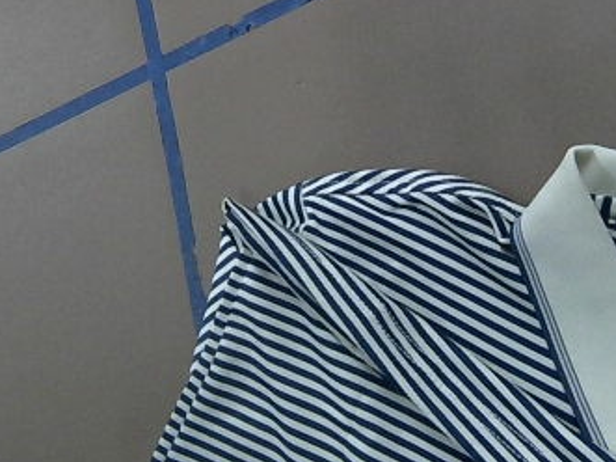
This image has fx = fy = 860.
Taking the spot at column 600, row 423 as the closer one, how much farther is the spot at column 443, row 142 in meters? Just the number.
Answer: 0.050
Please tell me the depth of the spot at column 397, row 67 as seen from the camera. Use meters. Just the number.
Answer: 0.390
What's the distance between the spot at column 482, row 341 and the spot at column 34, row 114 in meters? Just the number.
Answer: 0.296
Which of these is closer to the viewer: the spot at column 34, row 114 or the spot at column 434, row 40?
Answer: spot at column 434, row 40
